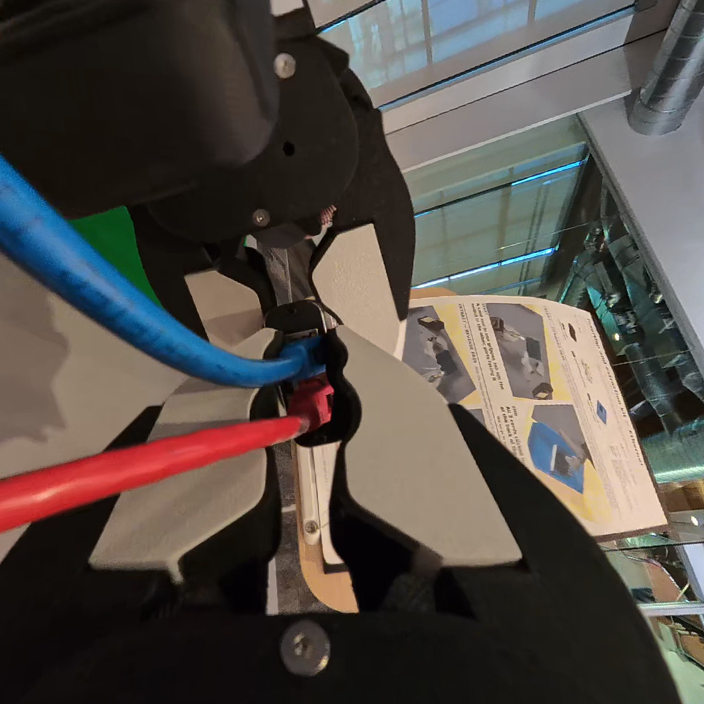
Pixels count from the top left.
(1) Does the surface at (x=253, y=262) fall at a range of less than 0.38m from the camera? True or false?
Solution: True.
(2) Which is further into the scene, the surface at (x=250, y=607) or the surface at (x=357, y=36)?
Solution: The surface at (x=357, y=36).
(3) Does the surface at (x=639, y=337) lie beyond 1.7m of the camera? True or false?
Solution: True.
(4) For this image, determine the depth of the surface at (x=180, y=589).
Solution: Roughly 0.06m.
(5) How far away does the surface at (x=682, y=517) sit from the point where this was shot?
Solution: Roughly 3.34m.
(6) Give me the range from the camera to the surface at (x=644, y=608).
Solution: Roughly 3.29m.
